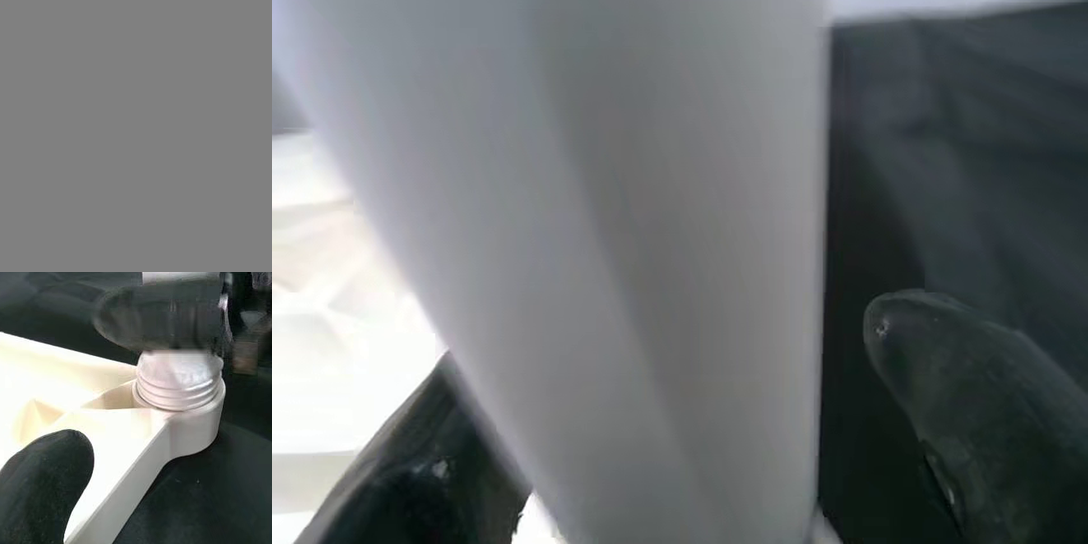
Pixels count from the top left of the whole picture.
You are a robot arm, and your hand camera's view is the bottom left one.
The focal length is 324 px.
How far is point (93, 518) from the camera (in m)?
0.117
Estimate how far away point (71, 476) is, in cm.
8.2
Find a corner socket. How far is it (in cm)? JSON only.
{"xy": [193, 413], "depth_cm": 16.1}
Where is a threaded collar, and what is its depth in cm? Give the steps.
Position in the image: (177, 386)
Endpoints: (136, 381), (219, 381)
Apparent size = 219 − 136 = 83 px
True size ≈ 4.1 cm
Distance = focal length × true size ÷ apparent size = 324 × 4.1 ÷ 83 = 16.0 cm
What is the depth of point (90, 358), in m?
0.191
